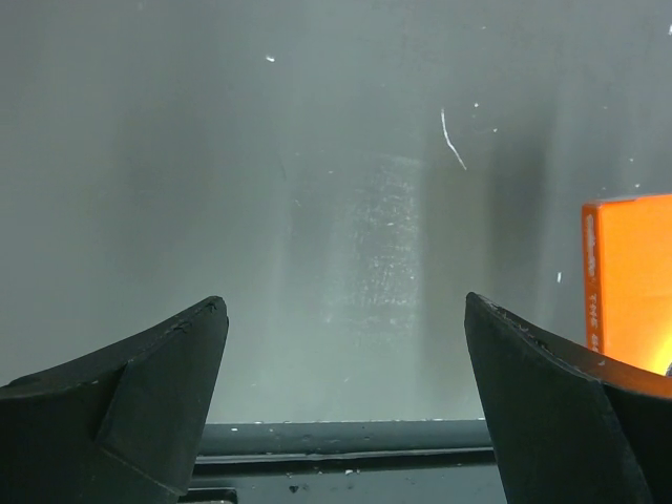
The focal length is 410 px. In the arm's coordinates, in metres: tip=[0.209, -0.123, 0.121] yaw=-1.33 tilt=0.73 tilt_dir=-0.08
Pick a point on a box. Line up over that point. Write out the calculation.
Box: pixel (626, 230)
Where the gripper would land: (298, 252)
Error right in the picture: about 0.128 m
Error up in the picture: about 0.022 m
Picture right, in the arm's axes = (cos(yaw), sin(yaw)) = (cos(-1.33), sin(-1.33)) = (0.238, -0.971)
Picture up, in the arm's axes = (-sin(yaw), cos(yaw)) = (0.971, 0.238)
Move = error right * picture right + error up * picture up = 0.128 * (0.238, -0.971) + 0.022 * (0.971, 0.238) = (0.052, -0.119) m
New position = tip + move = (0.209, -0.123) + (0.052, -0.119) = (0.261, -0.242) m
Length of the move = sqrt(0.052^2 + (-0.119)^2) = 0.130 m
Lined up before the move (within 0.02 m)? 0.130 >= 0.02, so no
